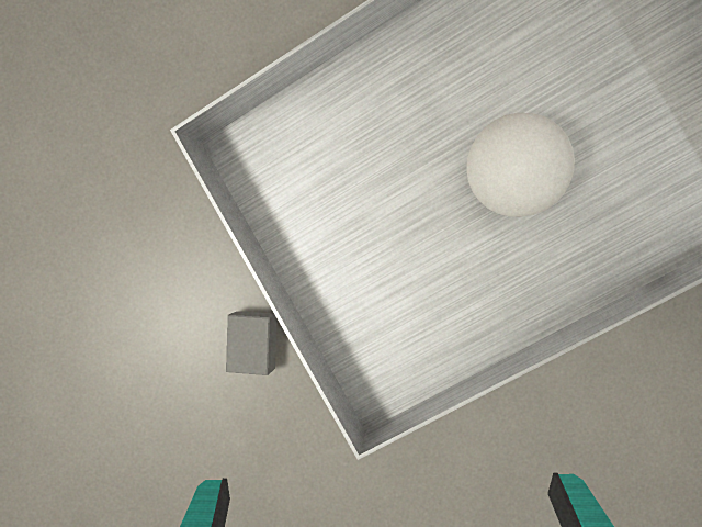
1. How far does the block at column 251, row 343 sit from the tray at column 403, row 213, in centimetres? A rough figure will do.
12
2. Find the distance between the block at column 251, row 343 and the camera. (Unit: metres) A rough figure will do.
0.33
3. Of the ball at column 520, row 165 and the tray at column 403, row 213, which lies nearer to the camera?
ball
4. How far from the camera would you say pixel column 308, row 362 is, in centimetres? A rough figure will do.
31
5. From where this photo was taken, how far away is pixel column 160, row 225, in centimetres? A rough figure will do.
36
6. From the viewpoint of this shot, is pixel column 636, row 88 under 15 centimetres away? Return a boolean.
false
